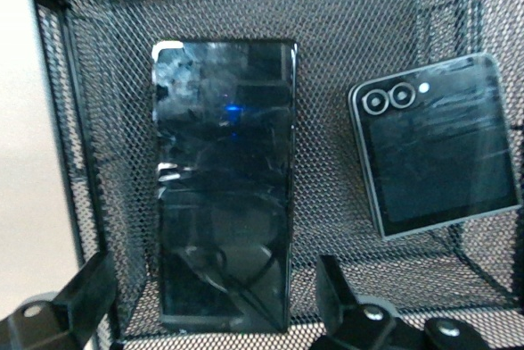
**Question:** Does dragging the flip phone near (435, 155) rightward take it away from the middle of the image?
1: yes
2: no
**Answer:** 1

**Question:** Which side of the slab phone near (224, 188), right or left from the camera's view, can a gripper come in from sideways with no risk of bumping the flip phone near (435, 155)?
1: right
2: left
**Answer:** 2

